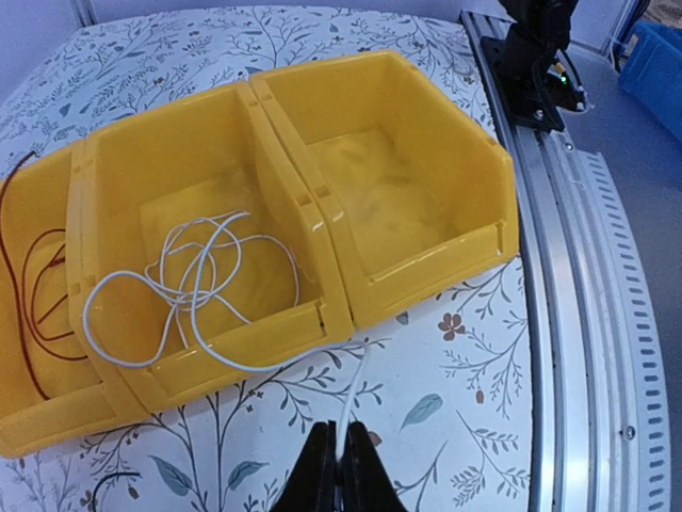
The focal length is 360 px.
From the viewpoint, the surface at (359, 12) is farther than the surface at (236, 473) by approximately 29.1 cm.
The distance of the surface at (148, 490) from the yellow bin @ (426, 267) is about 21.1 cm.
In this image, the depth of the yellow bin @ (426, 267) is roughly 19.8 cm.
The surface at (131, 357) sits 15.0 cm from the camera.
Of the surface at (148, 490) and the surface at (225, 254), the lower depth value goes to the surface at (148, 490).
Ranking the surface at (544, 225) and the surface at (164, 30) by depth, the farther comes out as the surface at (164, 30).
